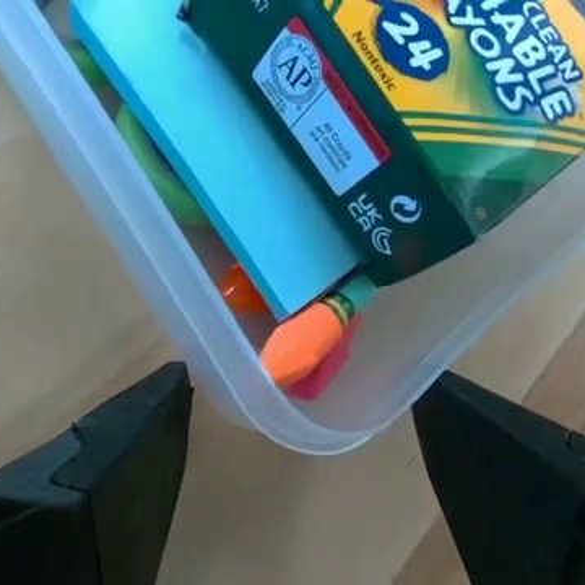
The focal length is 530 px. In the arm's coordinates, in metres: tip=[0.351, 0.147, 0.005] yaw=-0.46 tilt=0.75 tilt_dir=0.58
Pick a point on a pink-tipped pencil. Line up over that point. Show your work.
Pink-tipped pencil: pixel (301, 345)
Going straight down, the gripper lands at: (300, 391)
Offset right in the image ≈ -0.006 m
Offset up in the image ≈ 0.007 m
Image right, in the arm's axes = (cos(yaw), sin(yaw)) = (cos(-0.46), sin(-0.46)) = (0.896, -0.444)
Image up, in the arm's axes = (-sin(yaw), cos(yaw)) = (0.444, 0.896)
Move = offset right · image right + offset up · image up = -0.006 · (0.896, -0.444) + 0.007 · (0.444, 0.896) = (-0.002, 0.009) m
New position = tip + move = (0.351, 0.147) + (-0.002, 0.009) = (0.349, 0.156) m
Distance to move = √((-0.002)² + 0.009²) = 0.009 m
Lined up before moving (within 0.02 m)? 0.009 < 0.02, so yes
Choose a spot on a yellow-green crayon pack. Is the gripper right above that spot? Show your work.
Yellow-green crayon pack: pixel (506, 65)
Going straight down, the gripper lands at: (300, 391)
Offset right in the image ≈ 0.024 m
Offset up in the image ≈ 0.061 m
Image right, in the arm's axes = (cos(yaw), sin(yaw)) = (cos(-0.46), sin(-0.46)) = (0.896, -0.444)
Image up, in the arm's axes = (-sin(yaw), cos(yaw)) = (0.444, 0.896)
Move = offset right · image right + offset up · image up = 0.024 · (0.896, -0.444) + 0.061 · (0.444, 0.896) = (0.049, 0.044) m
New position = tip + move = (0.351, 0.147) + (0.049, 0.044) = (0.400, 0.191) m
Distance to move = √(0.049² + 0.044²) = 0.066 m
Lined up (within 0.02 m)? 0.066 ≥ 0.02, so no
